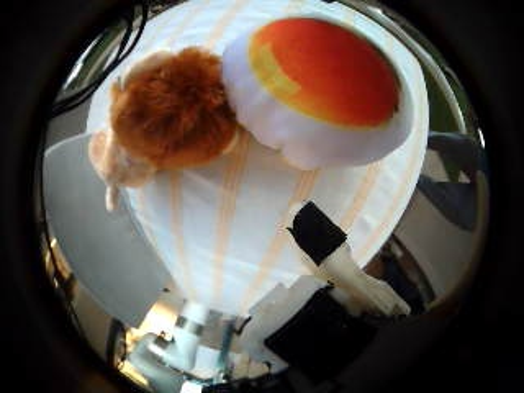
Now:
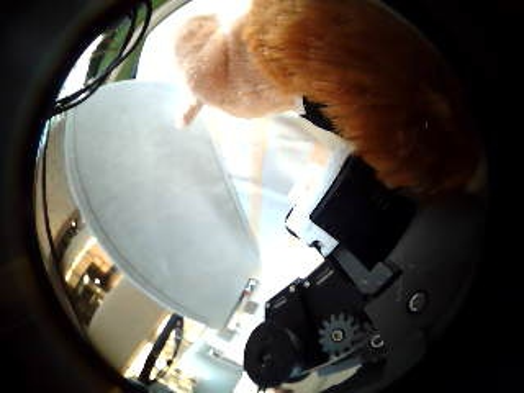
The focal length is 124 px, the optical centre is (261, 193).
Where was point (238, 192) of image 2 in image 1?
[140, 223]
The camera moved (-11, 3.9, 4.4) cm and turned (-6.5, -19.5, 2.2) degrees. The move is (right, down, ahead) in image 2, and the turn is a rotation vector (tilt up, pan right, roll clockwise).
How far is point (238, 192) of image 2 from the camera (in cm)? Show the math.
Same point in image 1: (140, 223)
Lens distortion: too large to triangulate
Depth by eye ≈ 17.8 cm
